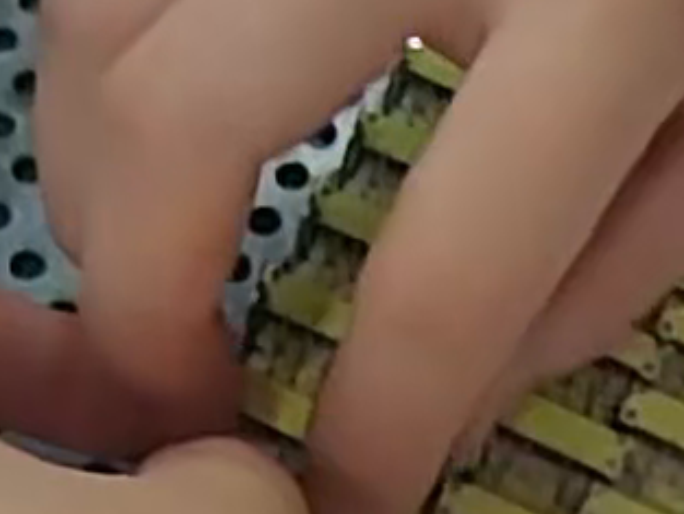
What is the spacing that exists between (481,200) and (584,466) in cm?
6.2

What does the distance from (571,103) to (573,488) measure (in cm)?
6.8

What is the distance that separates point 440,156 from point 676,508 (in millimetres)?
73

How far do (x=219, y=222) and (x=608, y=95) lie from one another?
0.042 m

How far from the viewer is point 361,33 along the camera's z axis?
0.174m

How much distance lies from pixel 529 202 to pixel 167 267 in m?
0.039

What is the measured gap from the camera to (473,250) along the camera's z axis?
175 millimetres

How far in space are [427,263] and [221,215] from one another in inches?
0.87

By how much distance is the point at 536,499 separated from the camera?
221mm

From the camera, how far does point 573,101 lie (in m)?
0.173

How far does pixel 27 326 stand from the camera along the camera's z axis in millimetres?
200

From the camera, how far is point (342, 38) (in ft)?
0.569

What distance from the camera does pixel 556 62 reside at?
0.174 m

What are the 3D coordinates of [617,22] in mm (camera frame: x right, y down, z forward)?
(28, -24, 170)

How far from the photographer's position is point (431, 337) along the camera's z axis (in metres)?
0.178

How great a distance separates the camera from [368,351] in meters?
0.181

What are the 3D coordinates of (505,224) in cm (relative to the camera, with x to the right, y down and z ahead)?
(1.7, -0.3, 17.4)

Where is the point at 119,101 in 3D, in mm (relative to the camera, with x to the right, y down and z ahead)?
(-23, -16, 172)
